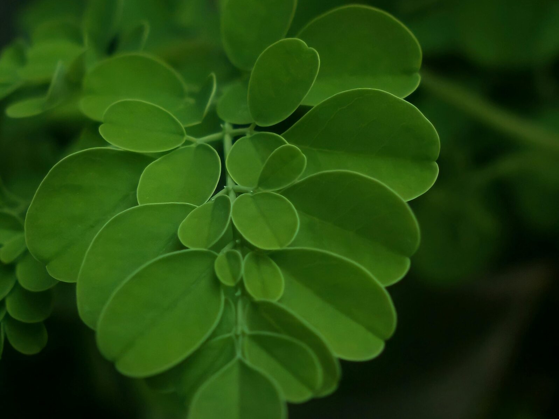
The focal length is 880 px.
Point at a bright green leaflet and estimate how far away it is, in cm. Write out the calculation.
Pixel: (370, 140)
Endpoints: (298, 120), (436, 156)
Size in the image = √((436 - 298)² + (156 - 120)²) = 143 px
Real size ≈ 1.9 cm
Distance from the camera = focal length · real size / size in the image = 880 · 1.9 / 143 = 11.7 cm
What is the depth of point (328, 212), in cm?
11.7
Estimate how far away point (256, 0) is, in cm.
13.2
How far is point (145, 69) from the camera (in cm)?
13.4
